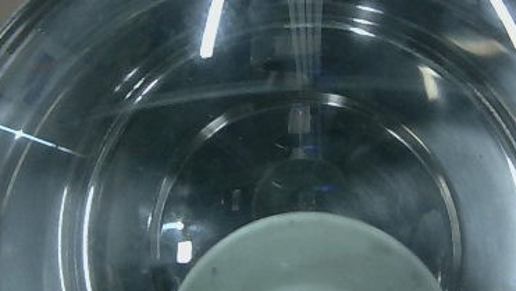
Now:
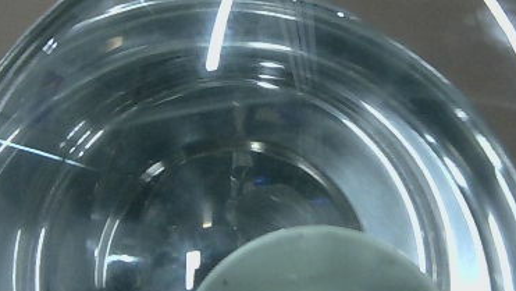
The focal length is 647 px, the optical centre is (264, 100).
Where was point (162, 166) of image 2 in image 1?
[224, 121]
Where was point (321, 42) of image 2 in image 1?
out of view
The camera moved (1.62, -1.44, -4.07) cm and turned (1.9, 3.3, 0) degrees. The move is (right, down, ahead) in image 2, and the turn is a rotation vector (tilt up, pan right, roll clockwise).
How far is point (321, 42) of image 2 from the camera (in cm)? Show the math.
In image 1: out of view, so can't triangulate
Estimated depth ≈ 24.3 cm
